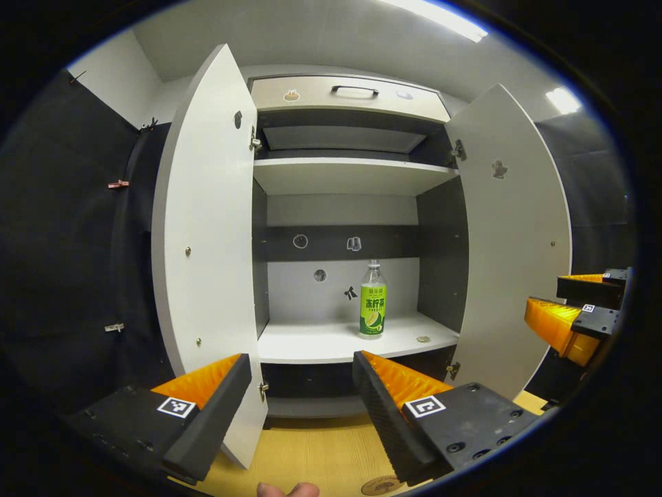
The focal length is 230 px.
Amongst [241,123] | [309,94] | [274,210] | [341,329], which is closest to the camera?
[241,123]

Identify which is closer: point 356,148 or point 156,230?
point 156,230

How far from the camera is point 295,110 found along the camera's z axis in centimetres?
43.3

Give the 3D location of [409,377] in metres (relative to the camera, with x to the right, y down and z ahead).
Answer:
(0.048, 0.083, 0.101)

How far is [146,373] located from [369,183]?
52.86 inches

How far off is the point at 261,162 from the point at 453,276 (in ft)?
1.839

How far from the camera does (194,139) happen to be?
0.171m

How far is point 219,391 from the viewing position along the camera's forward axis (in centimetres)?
8.5

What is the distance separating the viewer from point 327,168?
1.546 feet

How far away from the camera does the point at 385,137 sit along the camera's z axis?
588 mm

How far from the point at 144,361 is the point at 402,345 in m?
1.127

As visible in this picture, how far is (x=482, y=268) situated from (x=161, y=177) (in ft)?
1.757

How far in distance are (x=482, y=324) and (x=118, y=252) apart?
4.240 feet

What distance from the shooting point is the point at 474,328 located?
37.9 cm

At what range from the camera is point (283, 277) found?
0.663 metres

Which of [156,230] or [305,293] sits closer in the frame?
[156,230]

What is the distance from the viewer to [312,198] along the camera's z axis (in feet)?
2.228

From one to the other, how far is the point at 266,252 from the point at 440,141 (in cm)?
63.4

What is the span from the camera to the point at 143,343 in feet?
2.158

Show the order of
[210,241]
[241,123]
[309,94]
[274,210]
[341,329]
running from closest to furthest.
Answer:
1. [210,241]
2. [241,123]
3. [309,94]
4. [341,329]
5. [274,210]

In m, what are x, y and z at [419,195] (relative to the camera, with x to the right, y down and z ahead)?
(0.306, -0.204, 0.690)

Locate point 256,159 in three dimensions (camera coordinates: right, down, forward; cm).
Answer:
(-16.9, -24.3, 46.2)
